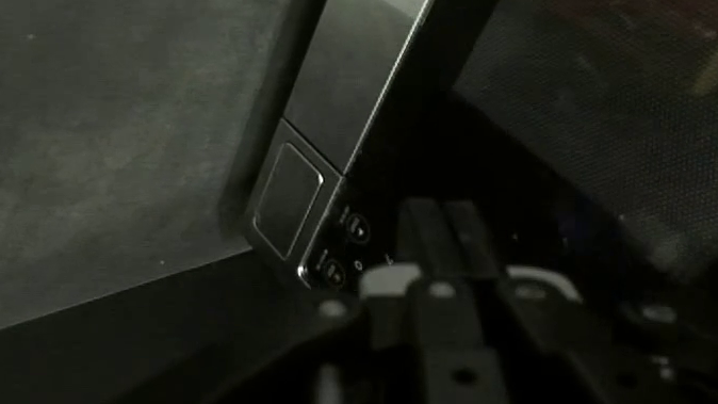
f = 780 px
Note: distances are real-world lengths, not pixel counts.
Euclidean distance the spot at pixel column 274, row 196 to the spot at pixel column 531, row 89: 192mm.
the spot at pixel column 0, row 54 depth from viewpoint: 323mm.
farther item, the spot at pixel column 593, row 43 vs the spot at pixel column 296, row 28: The spot at pixel column 296, row 28.
